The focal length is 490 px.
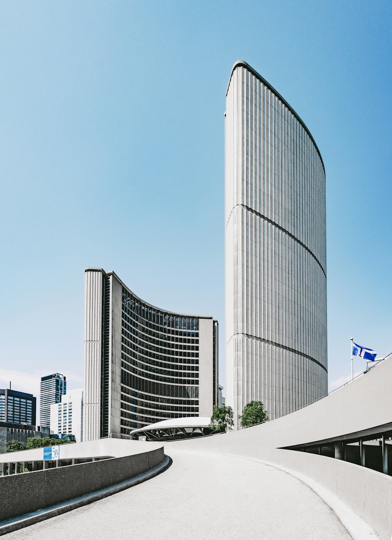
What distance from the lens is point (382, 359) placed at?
49.7 feet

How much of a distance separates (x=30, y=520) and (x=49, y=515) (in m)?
0.75

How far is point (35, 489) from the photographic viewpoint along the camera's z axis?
10156 mm

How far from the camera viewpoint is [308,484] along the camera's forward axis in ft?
53.7

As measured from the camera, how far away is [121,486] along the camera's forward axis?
1484cm

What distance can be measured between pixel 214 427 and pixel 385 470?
57031 millimetres

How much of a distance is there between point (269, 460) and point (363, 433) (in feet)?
36.2

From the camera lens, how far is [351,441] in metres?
26.4

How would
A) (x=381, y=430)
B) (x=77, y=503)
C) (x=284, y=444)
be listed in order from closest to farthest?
1. (x=77, y=503)
2. (x=381, y=430)
3. (x=284, y=444)

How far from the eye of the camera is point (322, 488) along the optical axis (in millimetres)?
15055

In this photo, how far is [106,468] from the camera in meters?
14.2

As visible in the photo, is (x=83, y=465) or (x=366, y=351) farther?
(x=366, y=351)

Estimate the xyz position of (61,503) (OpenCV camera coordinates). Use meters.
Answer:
(-3.03, 5.28, 11.07)

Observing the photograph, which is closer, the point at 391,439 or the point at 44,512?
the point at 44,512

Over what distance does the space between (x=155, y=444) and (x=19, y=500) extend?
25846 millimetres

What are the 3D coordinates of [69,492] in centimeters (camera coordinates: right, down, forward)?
(-299, 529, 1163)

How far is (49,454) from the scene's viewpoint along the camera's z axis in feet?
249

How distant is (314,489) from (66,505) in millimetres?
7897

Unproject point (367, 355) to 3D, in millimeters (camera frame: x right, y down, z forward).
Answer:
(10462, 5189, 29812)

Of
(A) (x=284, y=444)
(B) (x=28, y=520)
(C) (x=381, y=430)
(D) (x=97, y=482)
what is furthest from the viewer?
(A) (x=284, y=444)

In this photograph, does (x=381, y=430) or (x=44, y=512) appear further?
(x=381, y=430)

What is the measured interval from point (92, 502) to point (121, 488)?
268 centimetres

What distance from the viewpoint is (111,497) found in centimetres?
1326
